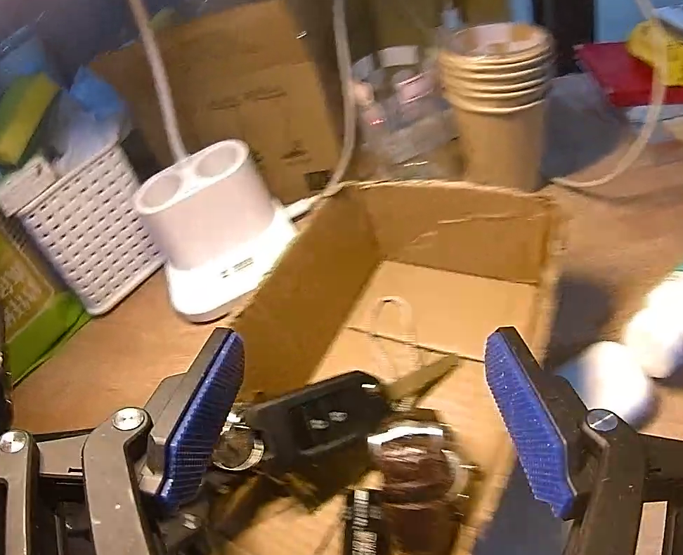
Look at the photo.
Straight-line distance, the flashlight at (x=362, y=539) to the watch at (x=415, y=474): 5 centimeters.
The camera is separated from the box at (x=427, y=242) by 25 centimeters.
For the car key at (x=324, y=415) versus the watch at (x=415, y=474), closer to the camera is the watch.
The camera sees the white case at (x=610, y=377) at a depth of 17 centimeters.
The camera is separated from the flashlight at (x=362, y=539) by 16 centimeters.
